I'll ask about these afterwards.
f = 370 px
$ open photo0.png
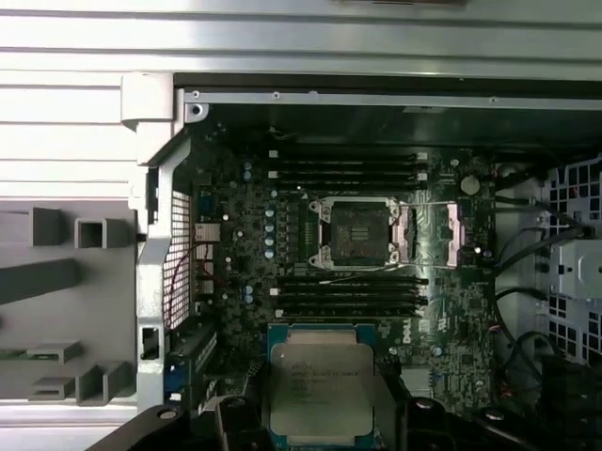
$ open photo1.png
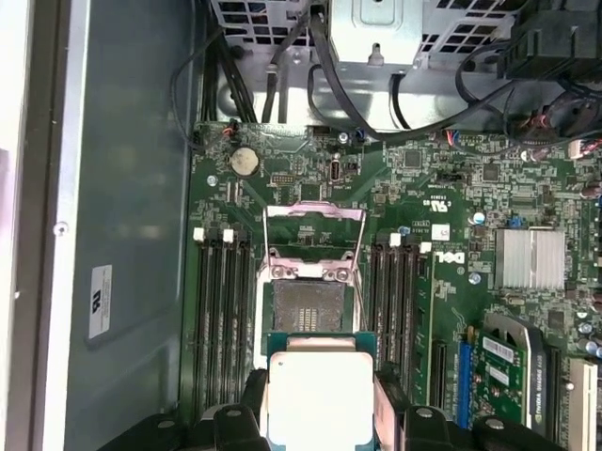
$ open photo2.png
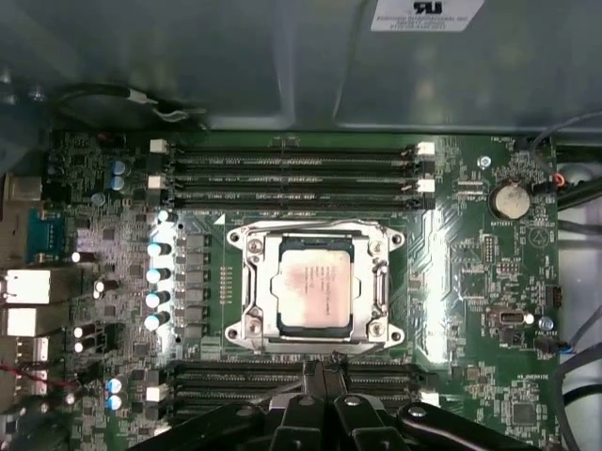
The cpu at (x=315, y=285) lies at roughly 211 mm from the camera.
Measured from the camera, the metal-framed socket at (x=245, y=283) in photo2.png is 214 mm away.
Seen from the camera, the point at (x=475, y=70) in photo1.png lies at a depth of 292 mm.
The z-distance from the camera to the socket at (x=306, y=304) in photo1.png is 268 mm.
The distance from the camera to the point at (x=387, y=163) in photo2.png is 219 mm.
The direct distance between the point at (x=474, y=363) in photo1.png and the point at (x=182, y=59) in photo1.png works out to 288 mm.
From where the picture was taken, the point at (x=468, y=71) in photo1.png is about 291 mm away.
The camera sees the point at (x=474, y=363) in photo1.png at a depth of 253 mm.
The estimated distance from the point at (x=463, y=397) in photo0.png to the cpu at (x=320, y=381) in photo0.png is 305 mm.
